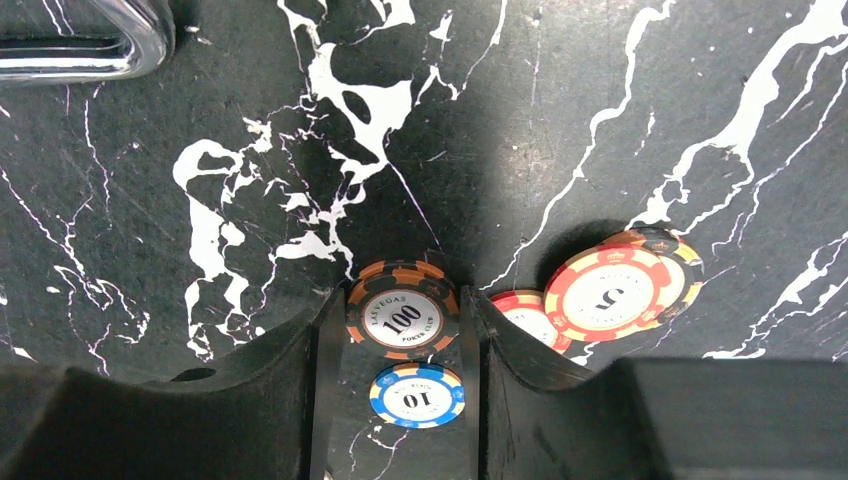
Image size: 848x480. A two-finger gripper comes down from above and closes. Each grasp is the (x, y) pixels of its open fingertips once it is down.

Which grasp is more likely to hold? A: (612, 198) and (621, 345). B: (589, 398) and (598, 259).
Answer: A

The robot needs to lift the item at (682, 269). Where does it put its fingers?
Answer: [[613, 344], [622, 199]]

